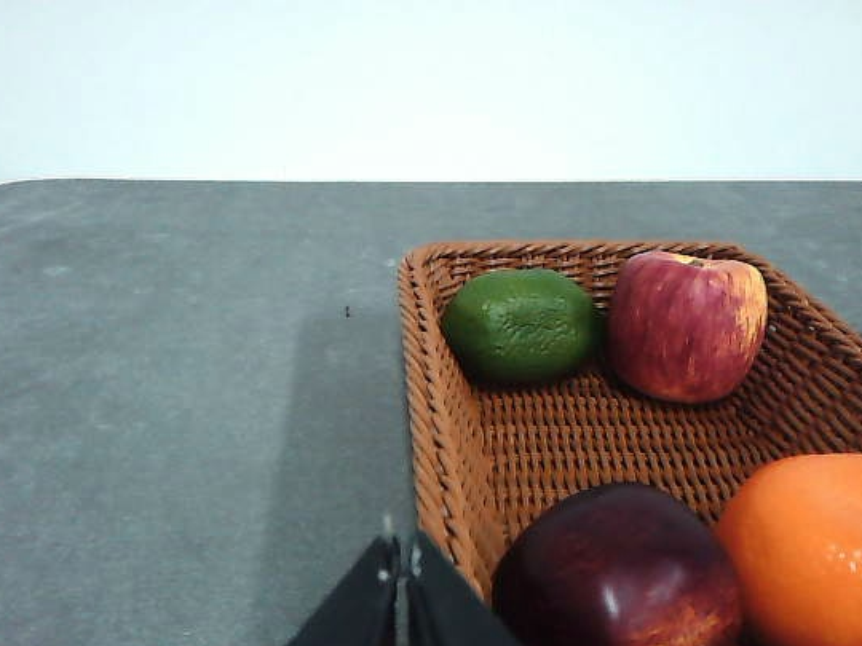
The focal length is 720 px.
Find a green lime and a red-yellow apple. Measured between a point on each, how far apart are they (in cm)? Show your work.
Green lime: pixel (521, 323), depth ≈ 34.6 cm
Red-yellow apple: pixel (688, 323), depth ≈ 32.6 cm
Gap in the image plane ≈ 7.2 cm
Depth gap = 34.6 - 32.6 = 2.0 cm
Distance = sqrt(gap in the image plane^2 + depth gap^2) = sqrt(7.2^2 + 2.0^2) = 7.5 cm
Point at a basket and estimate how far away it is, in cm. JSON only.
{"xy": [578, 445], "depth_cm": 33.6}
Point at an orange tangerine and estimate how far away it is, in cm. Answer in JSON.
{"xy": [818, 565], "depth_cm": 20.5}
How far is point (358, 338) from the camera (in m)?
0.44
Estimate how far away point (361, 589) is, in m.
0.10
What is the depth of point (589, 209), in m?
0.66
